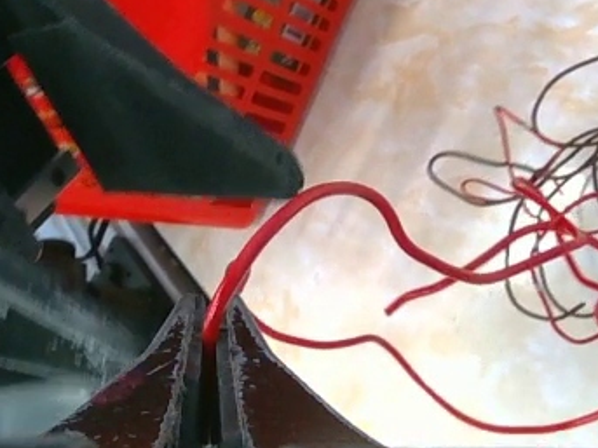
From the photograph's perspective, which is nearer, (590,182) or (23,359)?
(23,359)

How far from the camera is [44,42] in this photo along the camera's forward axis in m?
0.179

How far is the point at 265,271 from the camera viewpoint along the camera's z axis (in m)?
0.492

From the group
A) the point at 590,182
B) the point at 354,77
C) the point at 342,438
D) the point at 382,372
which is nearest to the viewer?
the point at 342,438

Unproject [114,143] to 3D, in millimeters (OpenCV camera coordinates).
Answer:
(-54, -23, 195)

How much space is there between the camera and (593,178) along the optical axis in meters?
0.347

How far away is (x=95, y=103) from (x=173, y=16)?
0.207 meters

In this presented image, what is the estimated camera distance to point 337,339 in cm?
43.6

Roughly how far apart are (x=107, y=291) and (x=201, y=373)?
1.529ft

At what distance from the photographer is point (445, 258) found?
15.51 inches

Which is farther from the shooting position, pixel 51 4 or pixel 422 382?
pixel 422 382

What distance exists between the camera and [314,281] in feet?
1.505

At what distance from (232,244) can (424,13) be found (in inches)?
8.45

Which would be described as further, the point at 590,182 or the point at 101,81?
the point at 590,182

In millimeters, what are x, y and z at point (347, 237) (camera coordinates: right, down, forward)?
(30, 9, 445)

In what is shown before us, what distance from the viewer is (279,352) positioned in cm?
46.8

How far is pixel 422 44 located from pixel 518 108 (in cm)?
8.3

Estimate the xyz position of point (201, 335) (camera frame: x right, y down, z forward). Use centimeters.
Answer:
(-1.7, 1.9, 11.5)

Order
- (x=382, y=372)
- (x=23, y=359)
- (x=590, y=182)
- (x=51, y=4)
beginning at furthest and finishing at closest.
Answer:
(x=382, y=372) → (x=590, y=182) → (x=51, y=4) → (x=23, y=359)

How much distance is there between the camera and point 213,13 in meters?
0.394

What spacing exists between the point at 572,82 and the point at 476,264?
105 mm

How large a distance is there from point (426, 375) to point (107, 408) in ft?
1.070

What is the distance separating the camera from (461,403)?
0.372 meters
